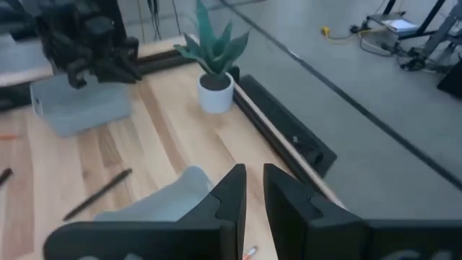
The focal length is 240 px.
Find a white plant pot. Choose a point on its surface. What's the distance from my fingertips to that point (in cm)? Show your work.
Where the fingertips would meet: pixel (254, 171), depth: about 10.9 cm
White plant pot: pixel (215, 100), depth: about 59.7 cm
Ahead = object depth - fingertip depth = 59.7 - 10.9 = 48.8 cm
Right of the fingertips: about -5.2 cm
Down from the fingertips: about -9.8 cm
Distance = sqrt(ahead^2 + right^2 + down^2) = sqrt(48.8^2 + (-5.2)^2 + (-9.8)^2) = 50.0 cm
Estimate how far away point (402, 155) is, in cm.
173.0
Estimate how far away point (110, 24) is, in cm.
48.1
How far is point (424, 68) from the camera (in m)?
2.525
